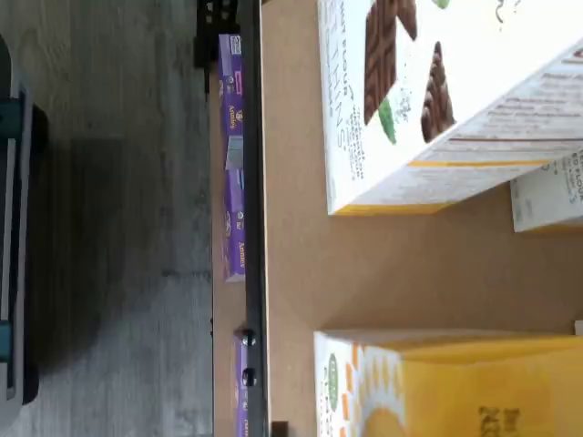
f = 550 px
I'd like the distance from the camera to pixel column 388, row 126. 6.8 inches
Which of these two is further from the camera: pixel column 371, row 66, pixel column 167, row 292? Pixel column 167, row 292
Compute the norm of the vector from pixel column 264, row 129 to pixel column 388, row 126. 3.8 inches
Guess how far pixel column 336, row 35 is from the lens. 8.9 inches
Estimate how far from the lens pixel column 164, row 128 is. 38.4 inches
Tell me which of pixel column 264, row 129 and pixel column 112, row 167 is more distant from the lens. Pixel column 112, row 167
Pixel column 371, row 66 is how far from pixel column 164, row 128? 33.2 inches
